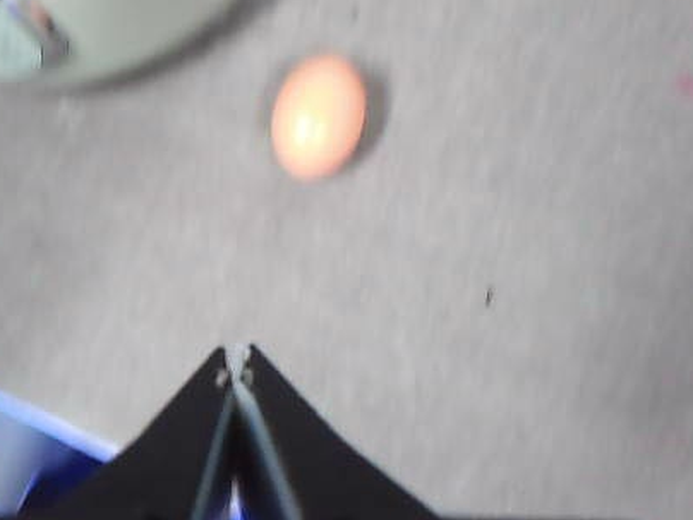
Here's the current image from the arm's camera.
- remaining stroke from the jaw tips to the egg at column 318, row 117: 0.227 m.
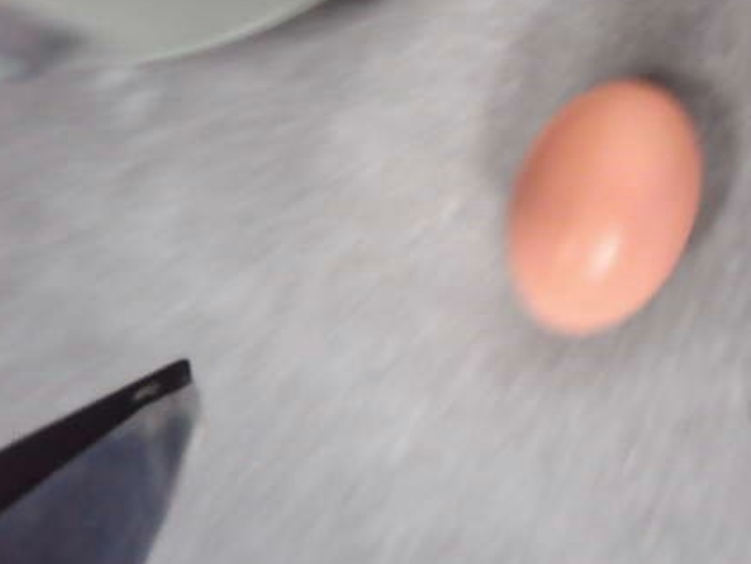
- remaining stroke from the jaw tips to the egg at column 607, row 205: 0.051 m.
